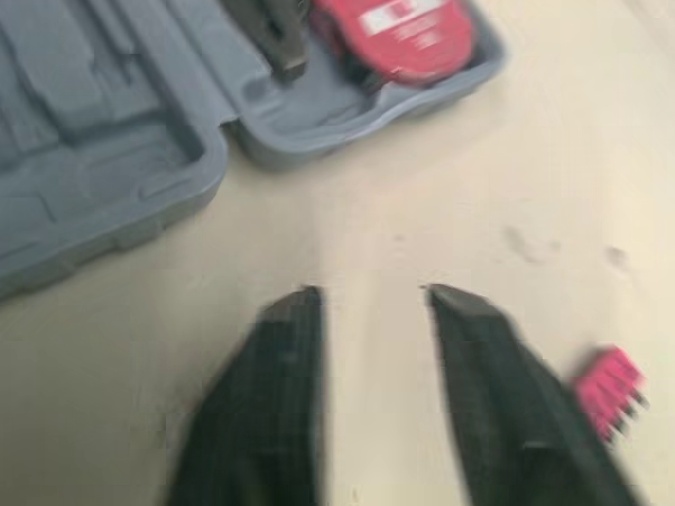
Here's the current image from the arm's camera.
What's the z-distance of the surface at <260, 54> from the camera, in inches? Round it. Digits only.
6
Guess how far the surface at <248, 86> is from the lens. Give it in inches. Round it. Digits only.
6
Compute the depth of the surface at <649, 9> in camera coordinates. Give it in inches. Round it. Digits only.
11
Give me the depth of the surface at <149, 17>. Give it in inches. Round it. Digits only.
6
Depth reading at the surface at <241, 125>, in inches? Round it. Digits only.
6
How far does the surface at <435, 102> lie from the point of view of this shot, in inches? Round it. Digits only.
7
